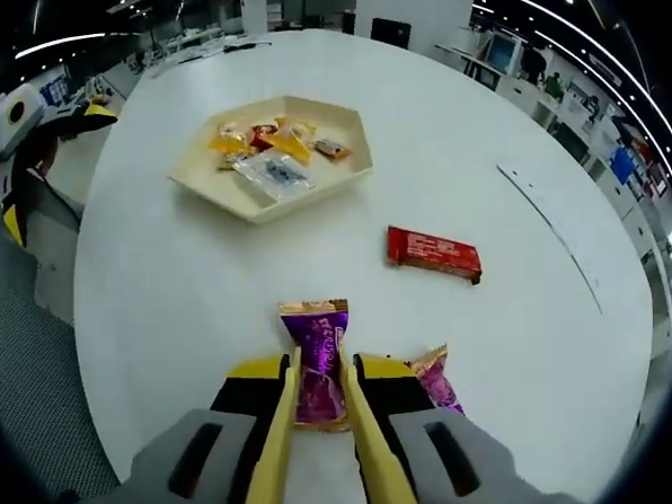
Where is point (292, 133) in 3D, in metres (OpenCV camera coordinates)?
(-0.045, -0.127, 0.231)

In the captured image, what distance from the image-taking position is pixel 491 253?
0.201 meters

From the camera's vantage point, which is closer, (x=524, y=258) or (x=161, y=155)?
(x=524, y=258)

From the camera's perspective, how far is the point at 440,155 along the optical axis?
0.277 metres

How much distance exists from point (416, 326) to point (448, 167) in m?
0.207

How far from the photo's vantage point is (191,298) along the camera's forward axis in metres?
0.158

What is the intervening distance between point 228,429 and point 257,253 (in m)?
0.148

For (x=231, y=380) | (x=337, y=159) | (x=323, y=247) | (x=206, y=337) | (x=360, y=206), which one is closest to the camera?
(x=231, y=380)

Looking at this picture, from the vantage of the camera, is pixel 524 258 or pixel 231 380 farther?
pixel 524 258

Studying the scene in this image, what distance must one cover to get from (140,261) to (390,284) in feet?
0.740

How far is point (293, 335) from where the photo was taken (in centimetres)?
13.4

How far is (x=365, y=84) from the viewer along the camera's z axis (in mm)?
402

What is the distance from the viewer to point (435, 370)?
13.1cm

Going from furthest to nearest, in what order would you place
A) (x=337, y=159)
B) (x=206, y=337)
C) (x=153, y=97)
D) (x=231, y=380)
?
(x=153, y=97), (x=337, y=159), (x=206, y=337), (x=231, y=380)

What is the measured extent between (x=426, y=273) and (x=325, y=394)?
12.3 cm

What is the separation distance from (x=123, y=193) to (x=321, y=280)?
0.286 meters

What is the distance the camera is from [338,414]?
108mm

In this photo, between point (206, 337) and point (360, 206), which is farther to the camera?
point (360, 206)

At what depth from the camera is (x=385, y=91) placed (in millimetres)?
384

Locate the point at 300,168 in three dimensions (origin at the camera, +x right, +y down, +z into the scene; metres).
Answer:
(-0.034, -0.081, 0.219)

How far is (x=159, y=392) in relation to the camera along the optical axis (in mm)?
116

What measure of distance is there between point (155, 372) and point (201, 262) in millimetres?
101

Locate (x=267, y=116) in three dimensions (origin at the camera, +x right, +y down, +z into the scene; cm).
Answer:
(-9.2, -18.6, 28.0)
